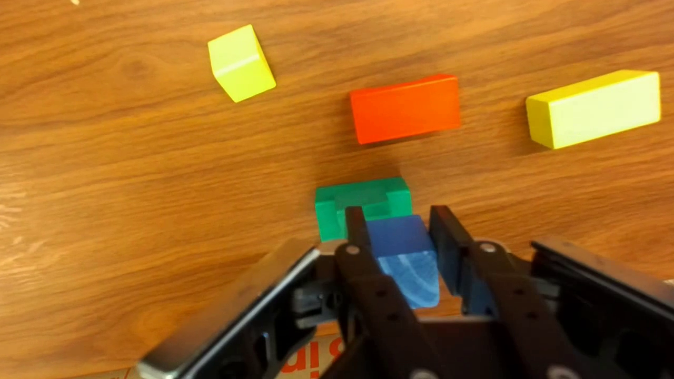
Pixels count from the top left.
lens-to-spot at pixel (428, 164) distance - 262 mm.
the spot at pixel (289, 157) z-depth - 260 mm.
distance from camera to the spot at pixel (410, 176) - 264 mm.
